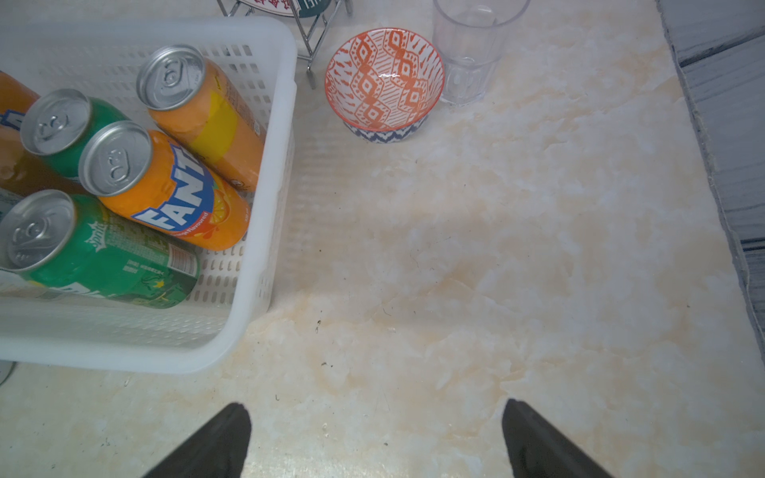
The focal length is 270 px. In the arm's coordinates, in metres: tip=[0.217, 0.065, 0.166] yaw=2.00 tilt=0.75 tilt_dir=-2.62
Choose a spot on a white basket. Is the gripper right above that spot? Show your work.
White basket: at (70, 331)
Going straight down, the gripper lands at: (394, 360)
Gap right in the image ≈ -0.222 m
Gap up in the image ≈ 0.022 m
Image right, in the arm's axes = (cos(yaw), sin(yaw)) = (cos(2.00), sin(2.00)) = (-0.416, 0.909)
Image up, in the arm's axes = (-sin(yaw), cos(yaw)) = (-0.909, -0.416)
Move = gap right × image right + gap up × image up = -0.222 × (-0.416, 0.909) + 0.022 × (-0.909, -0.416) = (0.072, -0.211) m
Target = tip + move = (0.217, 0.065) + (0.072, -0.211) = (0.289, -0.146) m
Distance to move = √(0.072² + (-0.211)²) = 0.223 m
Lined up (within 0.02 m)? 0.223 ≥ 0.02, so no
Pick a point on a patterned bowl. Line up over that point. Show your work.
Patterned bowl: at (383, 80)
Going straight down, the gripper lands at: (394, 360)
Gap right in the image ≈ -0.007 m
Gap up in the image ≈ 0.277 m
Image right, in the arm's axes = (cos(yaw), sin(yaw)) = (cos(2.00), sin(2.00)) = (-0.416, 0.909)
Image up, in the arm's axes = (-sin(yaw), cos(yaw)) = (-0.909, -0.416)
Move = gap right × image right + gap up × image up = -0.007 × (-0.416, 0.909) + 0.277 × (-0.909, -0.416) = (-0.249, -0.122) m
Target = tip + move = (0.217, 0.065) + (-0.249, -0.122) = (-0.032, -0.057) m
Distance to move = √((-0.249)² + (-0.122)²) = 0.277 m
Already lined up (within 0.02 m)? 0.277 ≥ 0.02, so no
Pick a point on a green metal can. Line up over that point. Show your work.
Green metal can: at (70, 246)
Going straight down, the gripper lands at: (394, 360)
Gap right in the image ≈ -0.199 m
Gap up in the image ≈ 0.070 m
Image right, in the arm's axes = (cos(yaw), sin(yaw)) = (cos(2.00), sin(2.00)) = (-0.416, 0.909)
Image up, in the arm's axes = (-sin(yaw), cos(yaw)) = (-0.909, -0.416)
Move = gap right × image right + gap up × image up = -0.199 × (-0.416, 0.909) + 0.070 × (-0.909, -0.416) = (0.019, -0.210) m
Target = tip + move = (0.217, 0.065) + (0.019, -0.210) = (0.236, -0.145) m
Distance to move = √(0.019² + (-0.210)²) = 0.211 m
Already lined up (within 0.02 m)? 0.211 ≥ 0.02, so no
